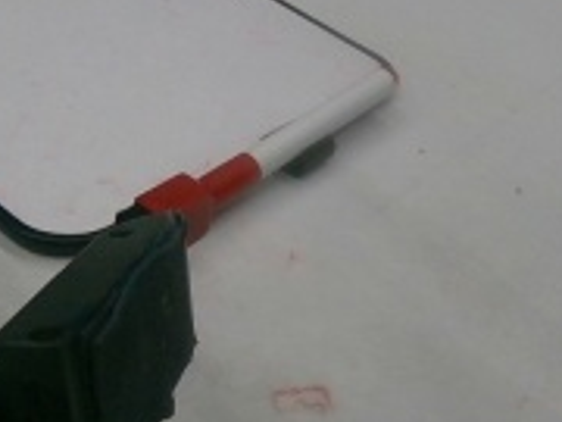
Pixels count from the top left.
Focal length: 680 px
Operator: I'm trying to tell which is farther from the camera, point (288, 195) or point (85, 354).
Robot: The farther one is point (288, 195).
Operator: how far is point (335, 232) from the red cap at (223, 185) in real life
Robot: I get 36 mm.
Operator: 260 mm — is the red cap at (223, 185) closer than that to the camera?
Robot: Yep.
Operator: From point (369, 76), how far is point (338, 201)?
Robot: Straight line: 70 mm.
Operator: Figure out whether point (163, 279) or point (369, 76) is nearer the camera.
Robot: Pretty sure it's point (163, 279).
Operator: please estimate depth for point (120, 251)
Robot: The camera is 91 mm from point (120, 251).
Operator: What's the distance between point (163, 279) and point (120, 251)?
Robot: The distance is about 7 mm.
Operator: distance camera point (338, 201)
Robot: I'd estimate 214 mm.
